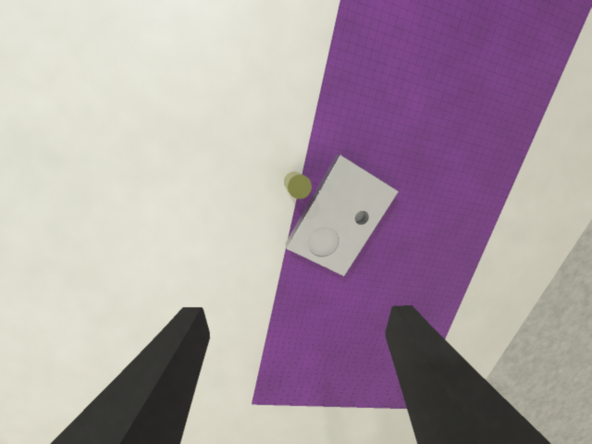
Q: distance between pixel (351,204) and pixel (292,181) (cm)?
About 8.2 centimeters
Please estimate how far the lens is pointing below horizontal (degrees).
About 72°
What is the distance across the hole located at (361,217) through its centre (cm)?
About 1.7 centimeters
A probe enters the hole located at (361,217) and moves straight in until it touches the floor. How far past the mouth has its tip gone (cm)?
About 1.5 centimeters
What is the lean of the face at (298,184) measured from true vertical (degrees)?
About 90°
